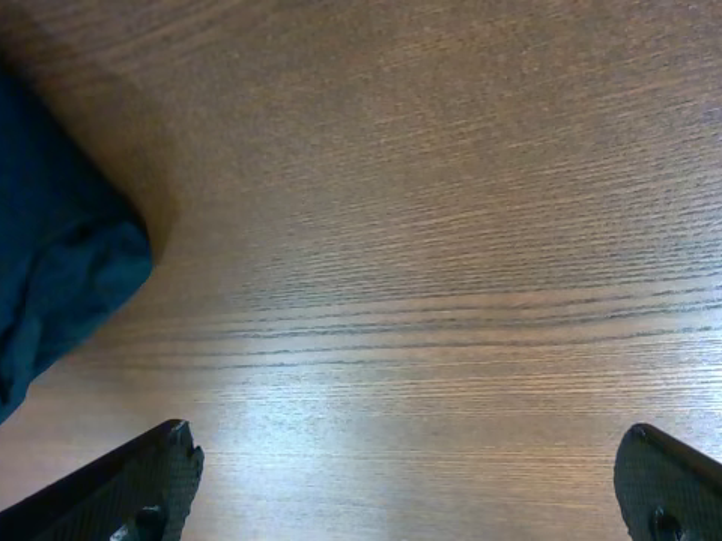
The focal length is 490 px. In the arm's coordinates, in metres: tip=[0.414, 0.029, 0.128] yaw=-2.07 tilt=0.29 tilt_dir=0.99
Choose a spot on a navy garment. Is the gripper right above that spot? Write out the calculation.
Navy garment: at (41, 263)
Going straight down, the gripper lands at: (496, 231)
Gap right in the image: about -0.230 m
Gap up in the image: about -0.030 m
Image right, in the arm's axes = (cos(yaw), sin(yaw)) = (cos(-2.07), sin(-2.07)) = (-0.479, -0.878)
Image up, in the arm's axes = (-sin(yaw), cos(yaw)) = (0.878, -0.479)
Move = gap right * image right + gap up * image up = -0.230 * (-0.479, -0.878) + (-0.030) * (0.878, -0.479) = (0.084, 0.216) m
Target = tip + move = (0.414, 0.029) + (0.084, 0.216) = (0.498, 0.245) m
Distance to move = sqrt(0.084^2 + 0.216^2) = 0.232 m
Lined up (within 0.02 m)? 0.232 >= 0.02, so no
